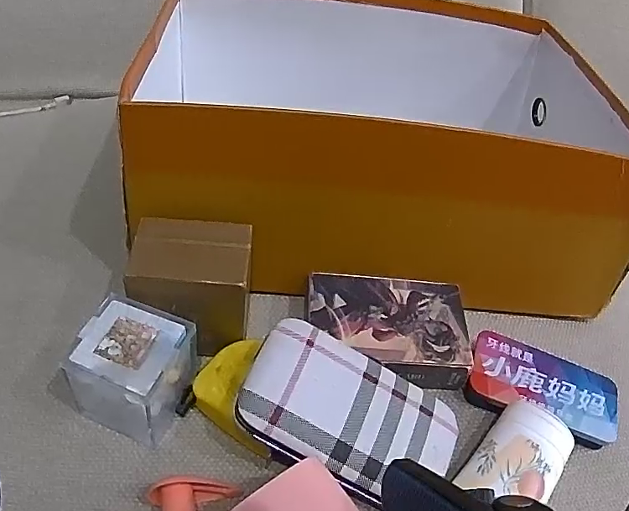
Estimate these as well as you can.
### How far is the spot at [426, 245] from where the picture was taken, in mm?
341 mm

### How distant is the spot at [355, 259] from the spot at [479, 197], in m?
0.078 m

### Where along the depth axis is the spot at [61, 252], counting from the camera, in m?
0.383 m

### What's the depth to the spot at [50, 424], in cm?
29.3 cm

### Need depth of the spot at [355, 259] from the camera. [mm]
348 mm

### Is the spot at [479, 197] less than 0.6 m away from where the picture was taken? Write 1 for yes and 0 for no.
1

